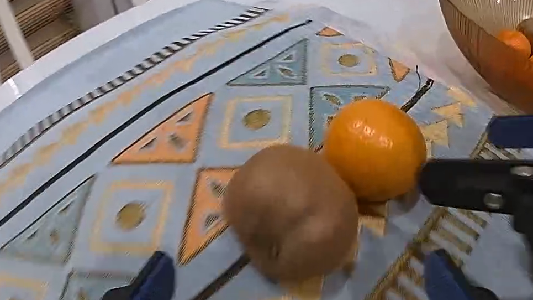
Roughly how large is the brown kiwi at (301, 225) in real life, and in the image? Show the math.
Real size ≈ 5.8 cm
Edge pixels: (258, 152), (328, 272)
Size in pixels = √((328 - 258)² + (272 - 152)²) = 139 px
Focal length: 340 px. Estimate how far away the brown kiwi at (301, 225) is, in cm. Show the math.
Distance from the camera = focal length · real size / size in pixels = 340 · 5.8 / 139 = 14.2 cm
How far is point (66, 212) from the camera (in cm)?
17.4
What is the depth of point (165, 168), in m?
0.197
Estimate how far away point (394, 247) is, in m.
0.168
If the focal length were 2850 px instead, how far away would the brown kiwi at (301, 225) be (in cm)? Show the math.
Distance from the camera = focal length · real size / size in pixels = 2850 · 5.8 / 139 = 118.9 cm
